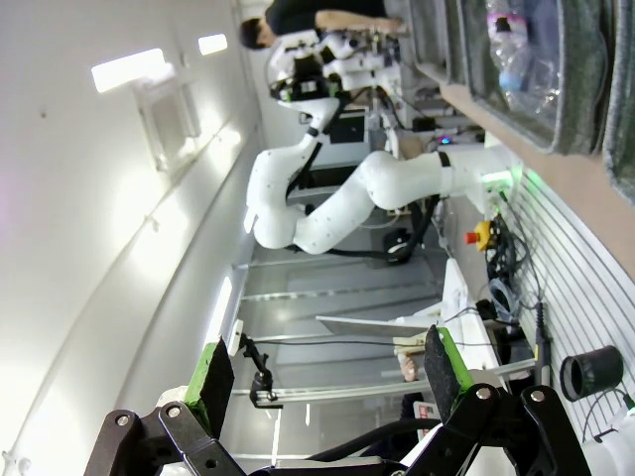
Prompt: Tell me the distance from the camera to the bottle at 515,49.
Response: 0.40 m.

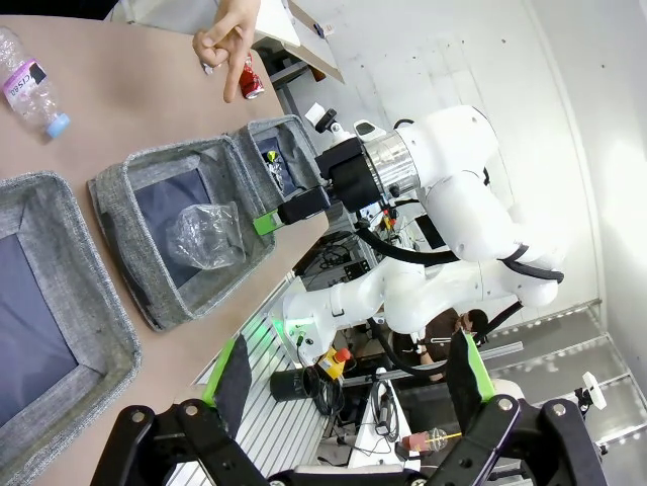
Prompt: Tell me the distance from the camera to the blue cap at 58,126.
Response: 0.34 m.

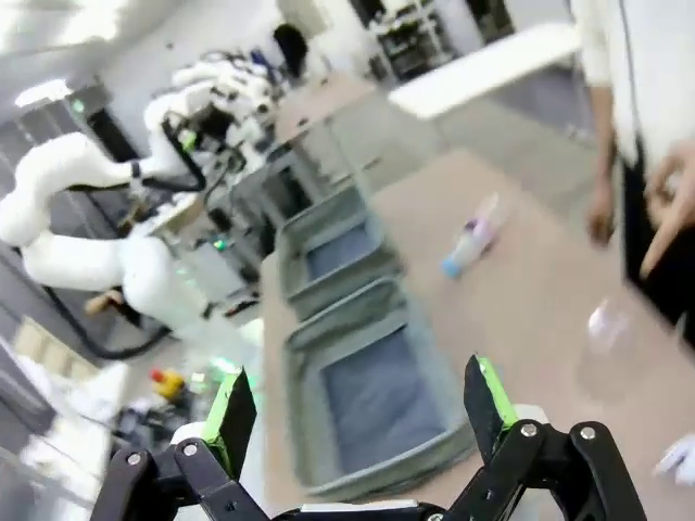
Prompt: Tell me the distance from the camera to the spot at pixel 565,160.
Response: 2.10 m.

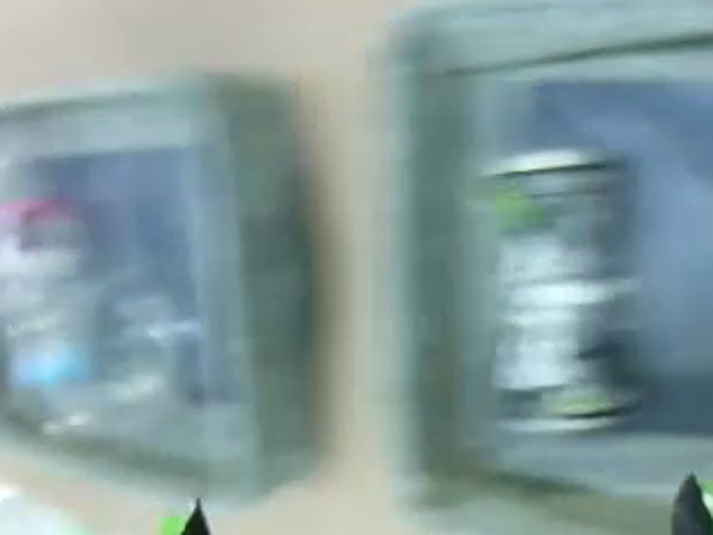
Prompt: Tell me the distance from the camera to the spot at pixel 485,490.
Response: 0.36 m.

